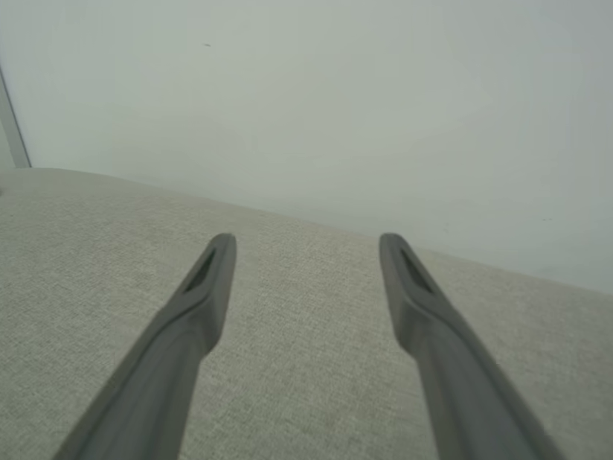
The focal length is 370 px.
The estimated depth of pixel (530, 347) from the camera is 20.2 centimetres.
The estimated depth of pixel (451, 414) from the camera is 6.3 centimetres.
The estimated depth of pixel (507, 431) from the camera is 5.7 centimetres.
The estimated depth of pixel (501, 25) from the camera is 37.1 centimetres.
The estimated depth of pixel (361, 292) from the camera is 24.5 centimetres.
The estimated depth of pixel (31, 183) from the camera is 45.2 centimetres.
